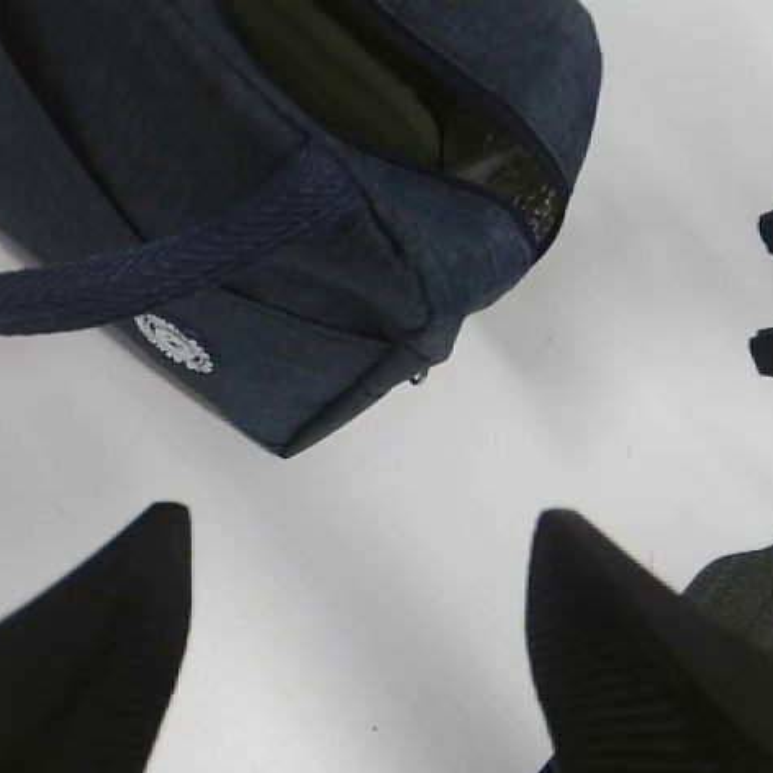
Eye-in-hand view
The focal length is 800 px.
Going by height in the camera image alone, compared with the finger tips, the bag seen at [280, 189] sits higher.
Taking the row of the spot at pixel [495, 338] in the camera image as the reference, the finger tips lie below it.
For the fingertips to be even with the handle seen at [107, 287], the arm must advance 46 mm.
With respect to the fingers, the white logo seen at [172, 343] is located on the left.
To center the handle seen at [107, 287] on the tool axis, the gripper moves 49 mm to the left and 34 mm up.
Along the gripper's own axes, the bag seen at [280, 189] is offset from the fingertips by 17 mm to the left, 50 mm up and 60 mm forward.
